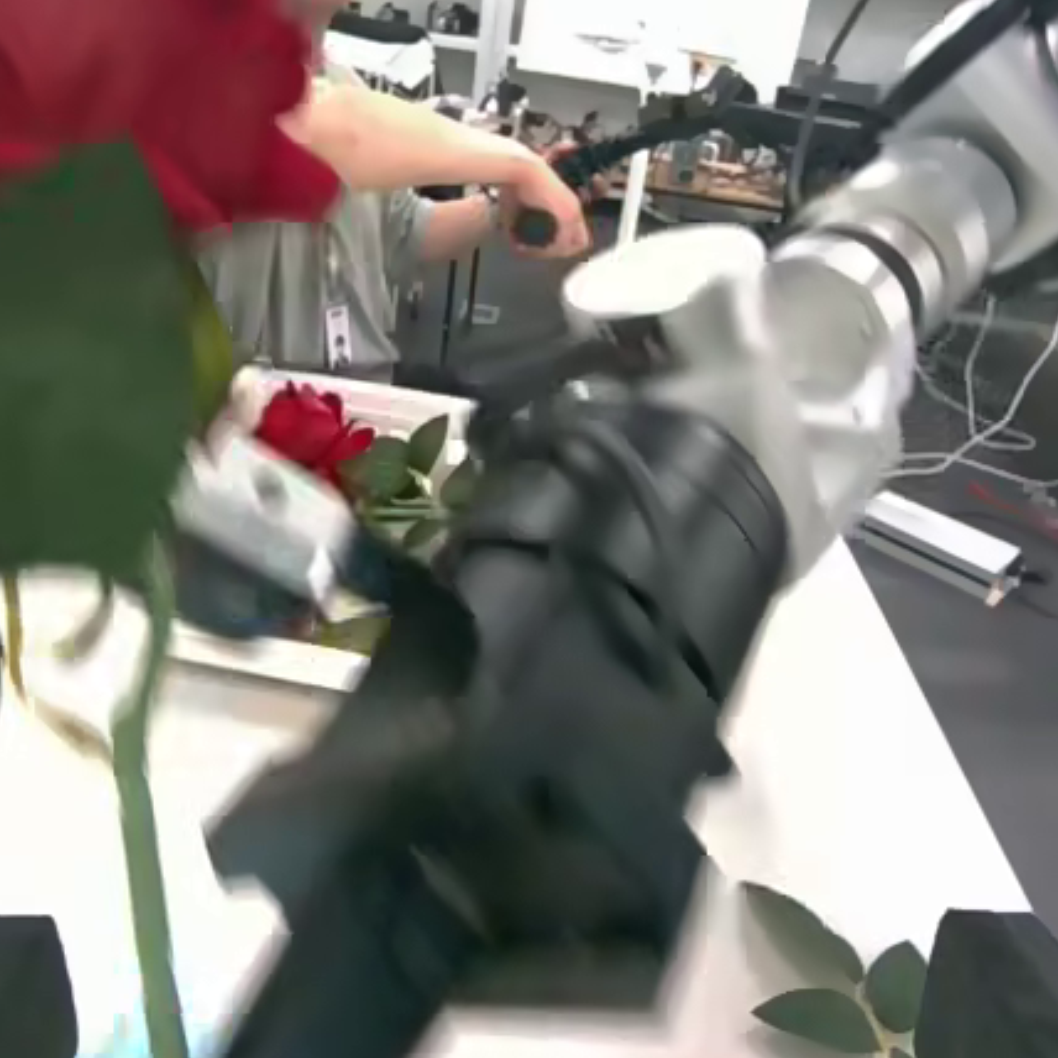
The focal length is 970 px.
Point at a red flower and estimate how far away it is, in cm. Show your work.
Location: (300, 423)
Edges: (271, 403), (358, 454)
Size in the image = sqrt((358 - 271)^2 + (454 - 403)^2) = 101 px
Physical size: about 7.5 cm
Depth = focal length * physical size / size in the image = 970 * 7.5 / 101 = 72.0 cm
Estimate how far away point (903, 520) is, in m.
2.418
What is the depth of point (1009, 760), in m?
1.761
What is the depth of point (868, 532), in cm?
244.8
